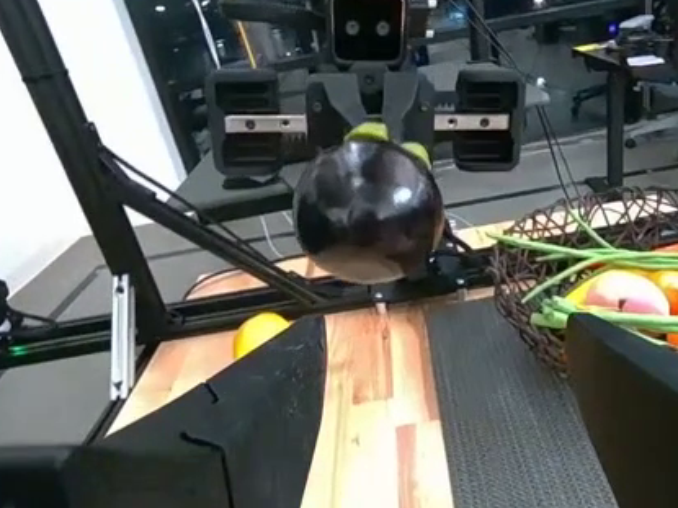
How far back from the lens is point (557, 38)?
It's about 349 centimeters away.
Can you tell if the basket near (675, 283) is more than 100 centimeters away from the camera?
no
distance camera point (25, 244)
The depth is 328 centimeters.
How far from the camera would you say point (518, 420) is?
Roughly 47 centimeters from the viewpoint.
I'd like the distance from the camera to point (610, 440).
8 centimeters, roughly.
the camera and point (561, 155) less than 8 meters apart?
yes
